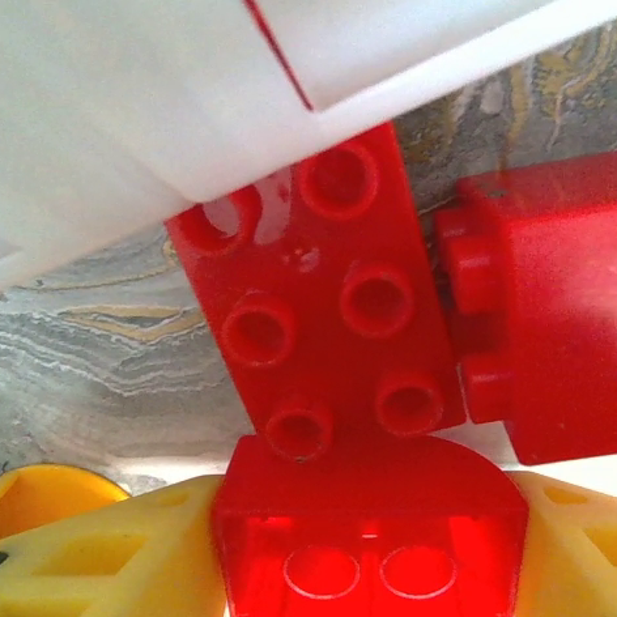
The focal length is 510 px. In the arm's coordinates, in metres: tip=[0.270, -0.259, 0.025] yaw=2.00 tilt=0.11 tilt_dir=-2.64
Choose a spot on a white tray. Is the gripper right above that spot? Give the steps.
White tray: at (90, 113)
Spot straight below the gripper: (365, 502)
Error right in the image ≈ -0.021 m
Error up in the image ≈ 0.066 m
Image right, in the arm's axes = (cos(yaw), sin(yaw)) = (cos(2.00), sin(2.00)) = (-0.416, 0.909)
Image up, in the arm's axes = (-sin(yaw), cos(yaw)) = (-0.909, -0.416)
Move = error right * image right + error up * image up = -0.021 * (-0.416, 0.909) + 0.066 * (-0.909, -0.416) = (-0.051, -0.047) m
Target = tip + move = (0.270, -0.259) + (-0.051, -0.047) = (0.219, -0.306) m
Length of the move = sqrt((-0.051)^2 + (-0.047)^2) = 0.069 m
Lined up (within 0.02 m)? 0.069 >= 0.02, so no
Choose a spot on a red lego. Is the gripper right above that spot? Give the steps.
Red lego: at (369, 511)
Spot straight below the gripper: (365, 502)
Error right in the image ≈ 0.000 m
Error up in the image ≈ 0.013 m
Image right, in the arm's axes = (cos(yaw), sin(yaw)) = (cos(2.00), sin(2.00)) = (-0.416, 0.909)
Image up, in the arm's axes = (-sin(yaw), cos(yaw)) = (-0.909, -0.416)
Move = error right * image right + error up * image up = 0.000 * (-0.416, 0.909) + 0.013 * (-0.909, -0.416) = (-0.012, -0.005) m
Target = tip + move = (0.270, -0.259) + (-0.012, -0.005) = (0.258, -0.264) m
Length of the move = sqrt((-0.012)^2 + (-0.005)^2) = 0.013 m
Lined up (within 0.02 m)? 0.013 < 0.02, so yes
